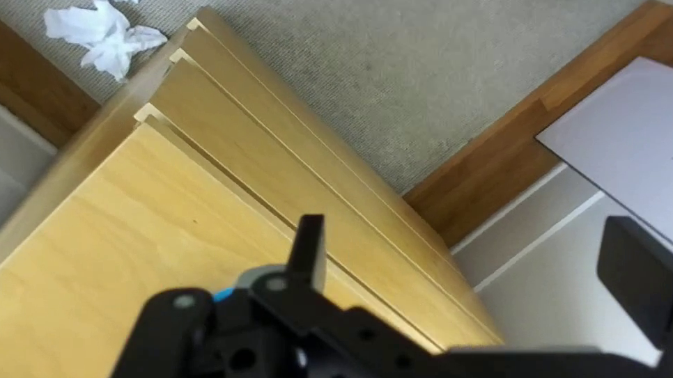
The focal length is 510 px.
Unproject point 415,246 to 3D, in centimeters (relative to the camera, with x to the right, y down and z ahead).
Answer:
(14.9, 10.7, 95.1)

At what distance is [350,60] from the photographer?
3.872ft

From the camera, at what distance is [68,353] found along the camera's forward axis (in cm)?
50.9

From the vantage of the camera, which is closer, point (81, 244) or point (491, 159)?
point (81, 244)

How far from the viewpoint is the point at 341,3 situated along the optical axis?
1122 millimetres

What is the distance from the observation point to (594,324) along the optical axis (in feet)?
2.973

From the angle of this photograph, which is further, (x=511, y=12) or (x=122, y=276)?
(x=511, y=12)

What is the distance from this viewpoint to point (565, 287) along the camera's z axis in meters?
1.000

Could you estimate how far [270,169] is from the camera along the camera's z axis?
595 millimetres

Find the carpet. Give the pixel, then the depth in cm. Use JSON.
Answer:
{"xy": [388, 65], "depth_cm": 119.6}

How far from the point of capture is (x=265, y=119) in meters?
0.744

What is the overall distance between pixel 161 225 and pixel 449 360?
413mm

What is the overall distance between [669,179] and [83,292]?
102.0cm

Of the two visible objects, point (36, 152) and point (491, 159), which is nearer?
point (36, 152)

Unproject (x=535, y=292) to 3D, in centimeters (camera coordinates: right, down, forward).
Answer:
(40.9, 21.4, 103.5)

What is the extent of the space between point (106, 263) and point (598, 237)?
0.938 metres

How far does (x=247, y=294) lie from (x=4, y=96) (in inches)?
49.84

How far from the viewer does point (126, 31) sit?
1.091 metres
